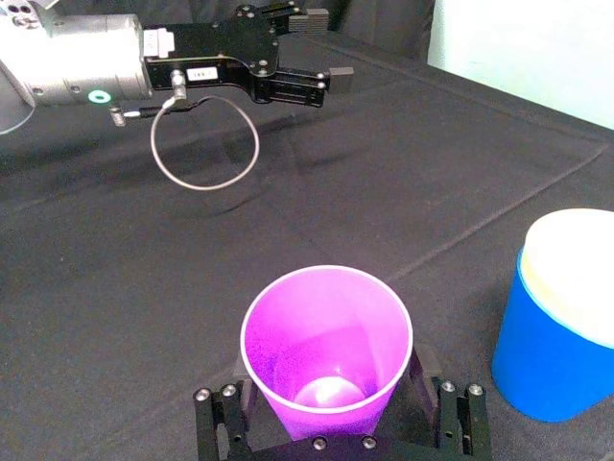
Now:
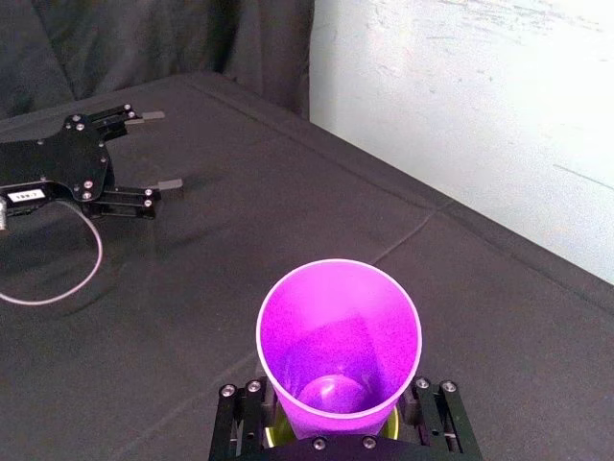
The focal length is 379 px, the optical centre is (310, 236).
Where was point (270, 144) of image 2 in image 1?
[399, 85]
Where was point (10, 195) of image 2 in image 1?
[188, 71]
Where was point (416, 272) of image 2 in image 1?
[599, 199]
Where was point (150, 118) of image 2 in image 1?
[313, 14]
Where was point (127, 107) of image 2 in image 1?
[291, 3]
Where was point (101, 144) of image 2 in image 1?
[271, 30]
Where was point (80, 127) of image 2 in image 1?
[250, 15]
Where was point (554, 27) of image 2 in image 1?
out of view
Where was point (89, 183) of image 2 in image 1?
[264, 62]
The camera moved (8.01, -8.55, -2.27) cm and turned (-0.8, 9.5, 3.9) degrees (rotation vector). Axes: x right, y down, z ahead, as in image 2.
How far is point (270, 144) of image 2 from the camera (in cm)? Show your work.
Same point in image 1: (399, 85)
Lens distortion: small
Without the rotation = (399, 85) rotated by (0.8, -9.5, -3.9) degrees = (325, 79)
Disparity in y = 79 − 144 = -65 px
Pixels from centre = 79 − 236 = -157 px
Depth = (focal length × move down − pixels from centre × move ahead) ÷ disparity = (379 × (-8.55) − (-157) × (-2.27)) ÷ (-65) = (-3240.45 − 356.39) ÷ (-65) = -3596.84 ÷ (-65) = 55.3 cm
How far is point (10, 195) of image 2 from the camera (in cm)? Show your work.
Same point in image 1: (188, 71)
Lens distortion: small
Without the rotation = (188, 71) rotated by (0.8, -9.5, -3.9) degrees = (101, 64)
Disparity in y = 64 − 195 = -131 px
Pixels from centre = 64 − 236 = -172 px
Depth = (focal length × move down − pixels from centre × move ahead) ÷ disparity = (379 × (-8.55) − (-172) × (-2.27)) ÷ (-131) = (-3240.45 − 390.44) ÷ (-131) = -3630.89 ÷ (-131) = 27.7 cm
